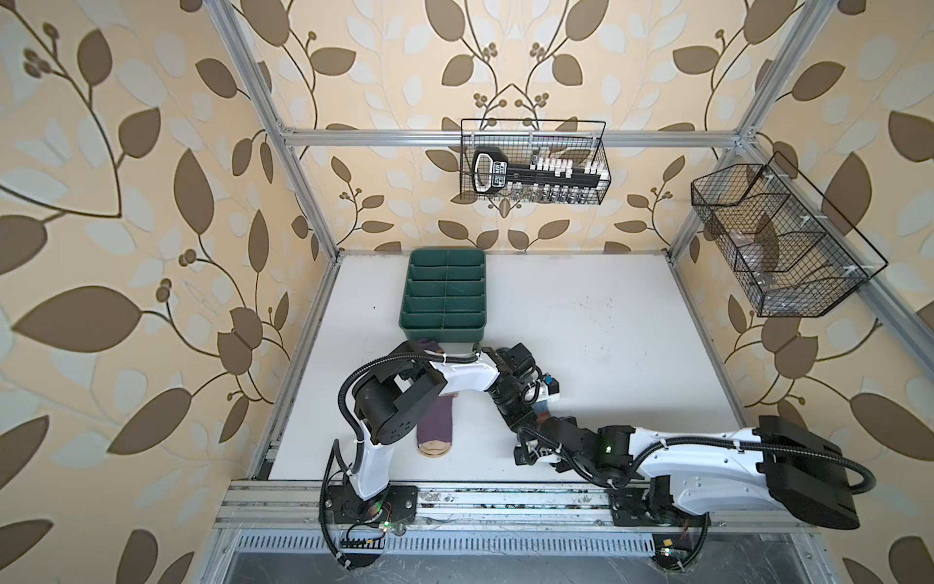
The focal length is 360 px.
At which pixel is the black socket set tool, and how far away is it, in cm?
(492, 173), 85.2 cm
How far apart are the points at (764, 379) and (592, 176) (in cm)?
64.1
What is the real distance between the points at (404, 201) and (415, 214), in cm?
5.7
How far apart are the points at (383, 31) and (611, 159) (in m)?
0.649
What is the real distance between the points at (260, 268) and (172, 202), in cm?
26.8
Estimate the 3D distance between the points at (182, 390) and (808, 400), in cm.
124.9
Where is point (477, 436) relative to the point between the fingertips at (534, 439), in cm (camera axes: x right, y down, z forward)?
-13.2, -0.4, 0.7
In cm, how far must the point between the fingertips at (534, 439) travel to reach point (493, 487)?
13.9
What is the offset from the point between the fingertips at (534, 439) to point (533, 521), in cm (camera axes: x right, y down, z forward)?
-1.7, 13.2, -9.1
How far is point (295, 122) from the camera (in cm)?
92.5
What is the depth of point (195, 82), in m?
0.700
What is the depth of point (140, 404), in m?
0.577
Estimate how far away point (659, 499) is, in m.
0.650
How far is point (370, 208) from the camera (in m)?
1.129
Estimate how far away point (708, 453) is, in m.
0.489
